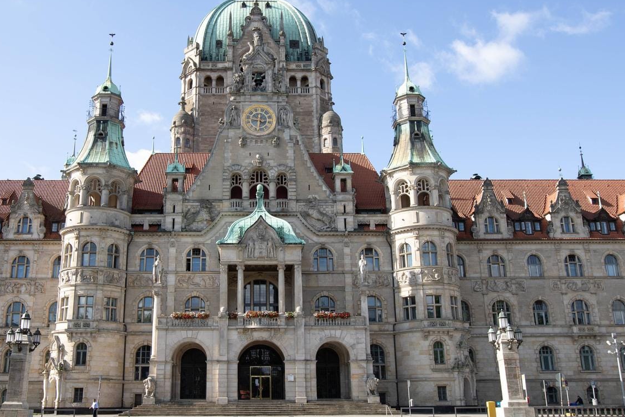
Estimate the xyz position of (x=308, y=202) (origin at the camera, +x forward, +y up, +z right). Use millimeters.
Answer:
(47503, 485, -349)

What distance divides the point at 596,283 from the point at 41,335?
134 feet

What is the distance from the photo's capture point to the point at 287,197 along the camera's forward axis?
157ft

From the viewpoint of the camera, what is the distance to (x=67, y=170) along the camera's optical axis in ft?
150

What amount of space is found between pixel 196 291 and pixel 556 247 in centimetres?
2741

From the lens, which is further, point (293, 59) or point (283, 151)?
point (293, 59)

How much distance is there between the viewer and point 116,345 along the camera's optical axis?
42.6m

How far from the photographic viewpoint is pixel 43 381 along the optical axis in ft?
136

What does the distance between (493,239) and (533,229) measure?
3.64 m

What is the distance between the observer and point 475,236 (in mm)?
49347

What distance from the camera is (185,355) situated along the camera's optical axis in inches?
1681

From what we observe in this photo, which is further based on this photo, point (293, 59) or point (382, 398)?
point (293, 59)

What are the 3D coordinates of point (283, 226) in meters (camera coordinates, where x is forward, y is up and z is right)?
(43.48, -1.26, -2.06)

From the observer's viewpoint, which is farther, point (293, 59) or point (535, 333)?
point (293, 59)

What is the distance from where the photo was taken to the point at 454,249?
46642 mm

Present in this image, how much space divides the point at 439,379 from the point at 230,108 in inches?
989

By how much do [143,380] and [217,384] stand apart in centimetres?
704

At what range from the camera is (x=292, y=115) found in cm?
4977

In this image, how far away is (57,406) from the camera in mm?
39167

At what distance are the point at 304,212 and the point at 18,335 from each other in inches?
903

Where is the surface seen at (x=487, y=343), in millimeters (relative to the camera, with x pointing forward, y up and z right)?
(46281, -9627, 12385)
